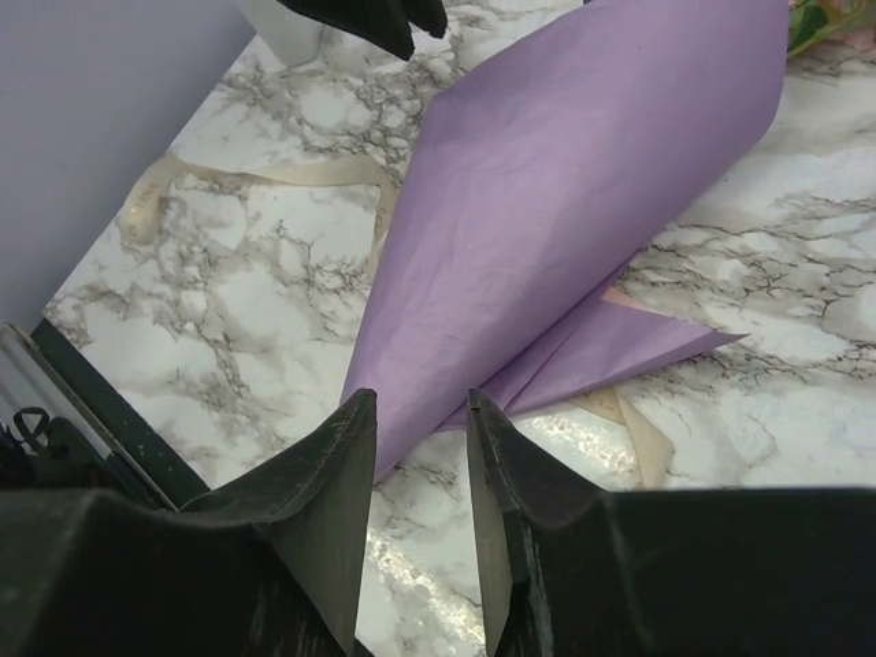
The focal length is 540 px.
| remaining stroke from fingertips to the lilac paper cone at [582, 137] | 19.8 centimeters. |
| required lateral move for the lilac paper cone at [582, 137] | Right. |
| the cream ribbon at [357, 170] ahead of fingertips along the gripper's axis | 35.7 centimeters. |
| hand lateral shift for the cream ribbon at [357, 170] | 6.9 centimeters left. |
